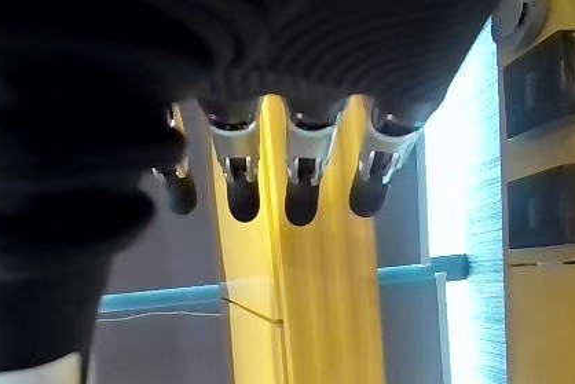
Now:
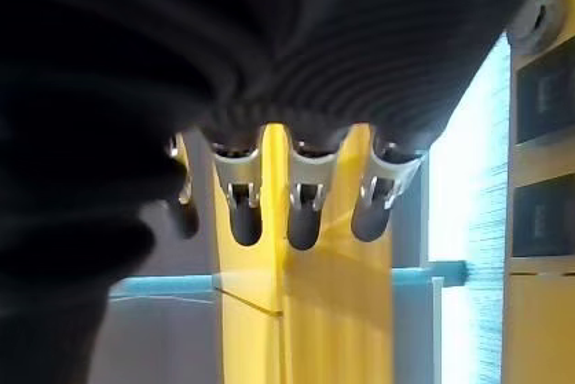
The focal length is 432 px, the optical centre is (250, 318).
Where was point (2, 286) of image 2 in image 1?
on the gripper
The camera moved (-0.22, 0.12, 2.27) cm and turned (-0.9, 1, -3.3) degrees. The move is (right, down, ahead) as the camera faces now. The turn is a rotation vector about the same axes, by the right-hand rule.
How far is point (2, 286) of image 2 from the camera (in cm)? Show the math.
Match in image 1: it moves with the camera, so can't triangulate
Depth ≈ 7.5 cm
